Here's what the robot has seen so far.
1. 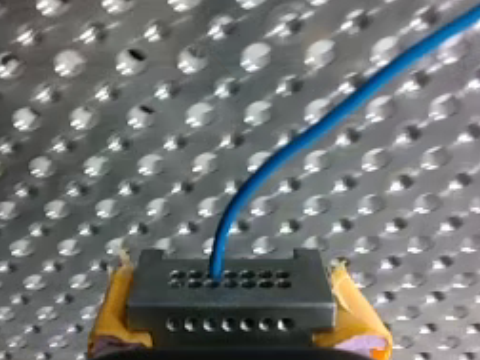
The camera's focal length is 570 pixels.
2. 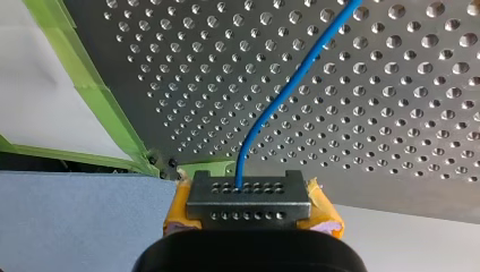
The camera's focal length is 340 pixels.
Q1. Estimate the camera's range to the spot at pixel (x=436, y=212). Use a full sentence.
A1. The spot at pixel (x=436, y=212) lies at roughly 0.331 m from the camera.

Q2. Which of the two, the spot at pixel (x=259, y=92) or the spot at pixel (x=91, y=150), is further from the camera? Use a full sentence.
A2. Of the spot at pixel (x=259, y=92) and the spot at pixel (x=91, y=150), the one farther from the camera is the spot at pixel (x=91, y=150).

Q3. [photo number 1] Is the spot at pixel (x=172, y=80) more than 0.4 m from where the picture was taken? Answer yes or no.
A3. No.

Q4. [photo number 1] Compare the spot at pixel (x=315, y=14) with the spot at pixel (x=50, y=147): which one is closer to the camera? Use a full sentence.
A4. In the comparison between the spot at pixel (x=315, y=14) and the spot at pixel (x=50, y=147), the closer to the camera is the spot at pixel (x=315, y=14).

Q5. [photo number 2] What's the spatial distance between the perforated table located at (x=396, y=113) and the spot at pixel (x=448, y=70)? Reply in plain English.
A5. Straight-line distance, the perforated table located at (x=396, y=113) to the spot at pixel (x=448, y=70): 0.048 m.

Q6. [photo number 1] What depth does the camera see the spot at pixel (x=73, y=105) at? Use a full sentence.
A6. From where the picture was taken, the spot at pixel (x=73, y=105) is about 0.195 m away.

